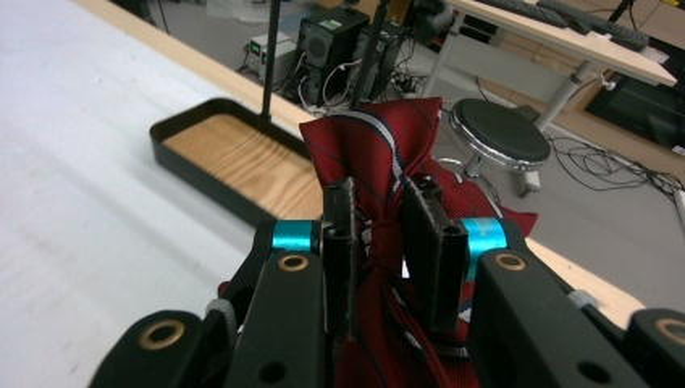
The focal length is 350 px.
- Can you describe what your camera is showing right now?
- My gripper is holding a dark red striped piece of fabric that looks like a necktie or bow tie, beside a white table with a black-rimmed, wood-bottomed tray, with a round stool, cables and electronic equipment in the background.
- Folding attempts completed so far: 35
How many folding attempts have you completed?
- 35 attempts
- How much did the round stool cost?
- I can't tell the stool's price from a photo.
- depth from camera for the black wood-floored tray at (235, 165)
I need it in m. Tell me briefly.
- Measured from the camera, the black wood-floored tray at (235, 165) is 0.33 meters away.
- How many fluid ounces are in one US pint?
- 16 US fluid ounces
